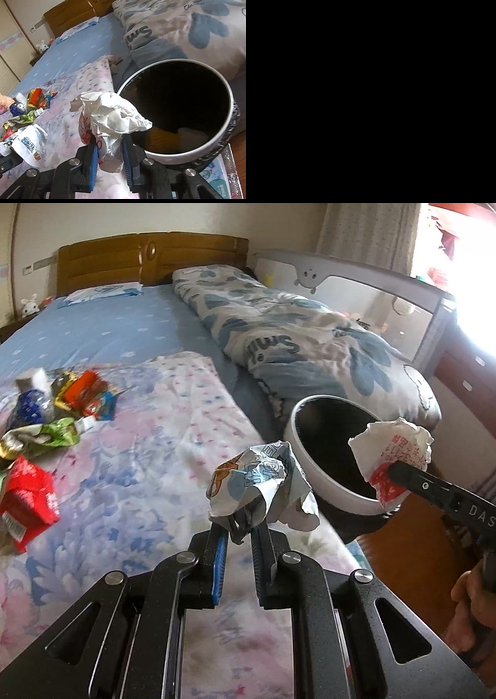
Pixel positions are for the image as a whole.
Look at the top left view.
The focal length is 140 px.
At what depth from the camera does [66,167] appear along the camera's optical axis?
0.227 ft

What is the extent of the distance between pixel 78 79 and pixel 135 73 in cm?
22.7

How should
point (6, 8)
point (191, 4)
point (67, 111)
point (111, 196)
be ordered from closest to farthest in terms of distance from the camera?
point (111, 196) < point (67, 111) < point (191, 4) < point (6, 8)

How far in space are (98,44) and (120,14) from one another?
496 millimetres

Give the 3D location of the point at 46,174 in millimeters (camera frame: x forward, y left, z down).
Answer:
(64, 43, 44)

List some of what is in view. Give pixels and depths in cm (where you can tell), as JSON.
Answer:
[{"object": "round bin", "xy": [230, 124]}, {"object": "white-and-red paper wad", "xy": [110, 119], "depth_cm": 9.5}]

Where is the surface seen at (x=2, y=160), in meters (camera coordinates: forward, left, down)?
(0.118, 0.151, 0.080)

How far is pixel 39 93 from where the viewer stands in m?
0.39

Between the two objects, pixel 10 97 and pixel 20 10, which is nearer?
pixel 10 97

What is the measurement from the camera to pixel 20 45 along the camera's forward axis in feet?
6.19

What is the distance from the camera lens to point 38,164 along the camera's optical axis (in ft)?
0.51

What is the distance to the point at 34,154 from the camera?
151 millimetres

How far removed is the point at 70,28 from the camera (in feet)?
6.63

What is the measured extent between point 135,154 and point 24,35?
2980mm

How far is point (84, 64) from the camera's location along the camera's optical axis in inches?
28.70

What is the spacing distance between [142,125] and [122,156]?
0.092 ft

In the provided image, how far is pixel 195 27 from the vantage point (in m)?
0.30

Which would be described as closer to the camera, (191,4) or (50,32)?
(191,4)
